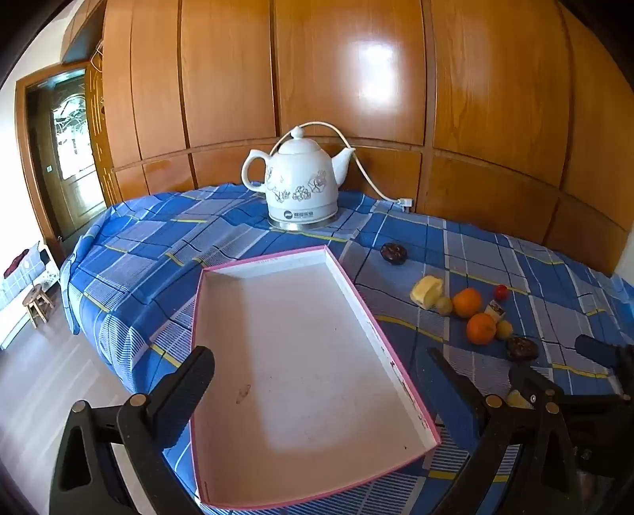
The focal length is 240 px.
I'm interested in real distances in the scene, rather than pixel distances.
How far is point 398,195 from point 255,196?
379 millimetres

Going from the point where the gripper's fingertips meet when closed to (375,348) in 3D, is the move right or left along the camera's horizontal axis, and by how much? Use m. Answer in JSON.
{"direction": "right", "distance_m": 0.064}

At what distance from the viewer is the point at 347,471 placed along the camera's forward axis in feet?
0.48

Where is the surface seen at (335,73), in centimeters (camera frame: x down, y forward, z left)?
(-47.9, 42.4, -5.0)

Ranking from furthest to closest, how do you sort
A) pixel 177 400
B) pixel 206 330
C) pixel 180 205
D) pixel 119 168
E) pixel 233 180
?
pixel 119 168 > pixel 233 180 > pixel 180 205 > pixel 206 330 > pixel 177 400

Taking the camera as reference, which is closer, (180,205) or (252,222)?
(252,222)

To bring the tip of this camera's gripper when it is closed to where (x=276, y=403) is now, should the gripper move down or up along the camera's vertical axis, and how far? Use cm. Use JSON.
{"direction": "down", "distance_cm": 8.3}

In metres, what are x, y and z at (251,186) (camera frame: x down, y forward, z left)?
(-0.192, 0.488, 0.136)

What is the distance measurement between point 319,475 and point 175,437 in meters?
0.14

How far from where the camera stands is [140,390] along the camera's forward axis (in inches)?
8.31

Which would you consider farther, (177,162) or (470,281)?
(177,162)

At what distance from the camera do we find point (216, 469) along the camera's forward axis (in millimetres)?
145

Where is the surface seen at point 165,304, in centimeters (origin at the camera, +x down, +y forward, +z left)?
(4.0, 29.4, 20.9)

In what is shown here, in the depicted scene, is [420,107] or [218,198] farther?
[218,198]

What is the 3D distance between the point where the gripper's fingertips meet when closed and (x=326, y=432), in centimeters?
11.0

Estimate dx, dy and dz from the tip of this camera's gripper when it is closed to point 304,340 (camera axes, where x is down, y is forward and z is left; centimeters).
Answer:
(3.5, 13.0, 1.0)

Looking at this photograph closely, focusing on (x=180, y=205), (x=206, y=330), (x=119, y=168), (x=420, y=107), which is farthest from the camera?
(x=119, y=168)

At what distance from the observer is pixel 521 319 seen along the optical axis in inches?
10.46

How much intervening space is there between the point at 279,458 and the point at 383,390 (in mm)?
114

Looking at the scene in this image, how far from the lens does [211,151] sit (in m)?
0.69

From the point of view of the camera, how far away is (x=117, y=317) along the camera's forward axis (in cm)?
27.4

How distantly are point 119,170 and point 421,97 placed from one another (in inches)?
56.34

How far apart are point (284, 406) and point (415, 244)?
0.35 meters

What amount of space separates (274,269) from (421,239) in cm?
28.6

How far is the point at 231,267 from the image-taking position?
1.109 feet

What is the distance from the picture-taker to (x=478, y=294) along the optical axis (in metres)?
0.27

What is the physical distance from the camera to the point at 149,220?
610 mm
